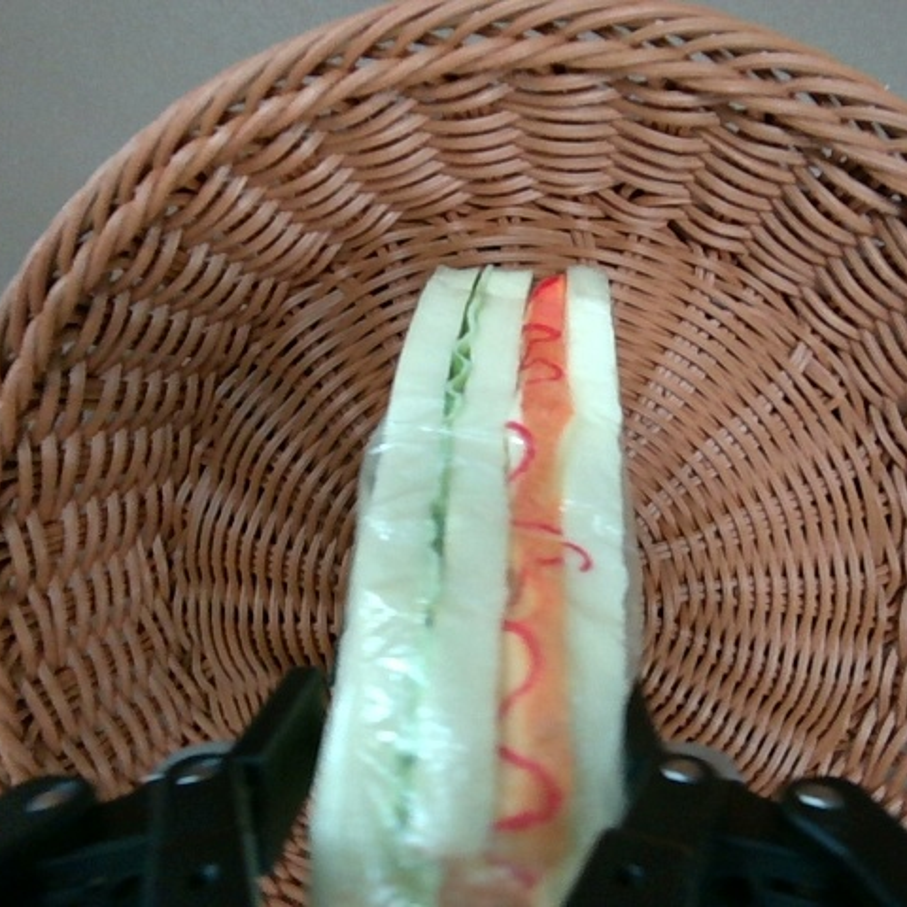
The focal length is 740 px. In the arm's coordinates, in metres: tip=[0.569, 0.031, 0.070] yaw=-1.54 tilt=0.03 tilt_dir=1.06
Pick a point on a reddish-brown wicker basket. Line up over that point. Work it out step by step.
Reddish-brown wicker basket: pixel (870, 382)
Going straight down, the gripper lands at: (466, 697)
Gap right in the image ≈ 0.110 m
Gap up in the image ≈ 0.067 m
Image right, in the arm's axes = (cos(yaw), sin(yaw)) = (cos(-1.54), sin(-1.54)) = (0.031, -1.000)
Image up, in the arm's axes = (-sin(yaw), cos(yaw)) = (1.000, 0.031)
Move = gap right × image right + gap up × image up = 0.110 × (0.031, -1.000) + 0.067 × (1.000, 0.031) = (0.070, -0.108) m
New position = tip + move = (0.569, 0.031) + (0.070, -0.108) = (0.639, -0.077) m
Length of the move = √(0.070² + (-0.108)²) = 0.129 m
Lined up to begin with (within 0.02 m)? 0.129 ≥ 0.02, so no
